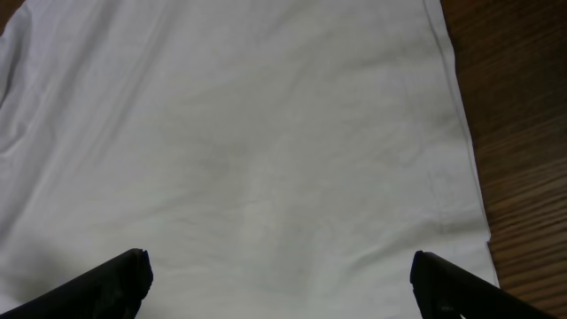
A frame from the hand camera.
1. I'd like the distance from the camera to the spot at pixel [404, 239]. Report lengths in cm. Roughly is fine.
It's roughly 21 centimetres from the lens.
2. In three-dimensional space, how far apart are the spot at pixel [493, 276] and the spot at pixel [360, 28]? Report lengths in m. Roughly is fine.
Best guess: 0.20 metres.
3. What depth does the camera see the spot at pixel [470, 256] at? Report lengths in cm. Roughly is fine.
The camera is 20 centimetres from the spot at pixel [470, 256].
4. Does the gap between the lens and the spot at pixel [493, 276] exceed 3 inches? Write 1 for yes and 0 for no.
1
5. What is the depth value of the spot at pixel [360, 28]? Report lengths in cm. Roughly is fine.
It's about 20 centimetres away.
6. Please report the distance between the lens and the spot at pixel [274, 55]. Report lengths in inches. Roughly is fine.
Around 9 inches.
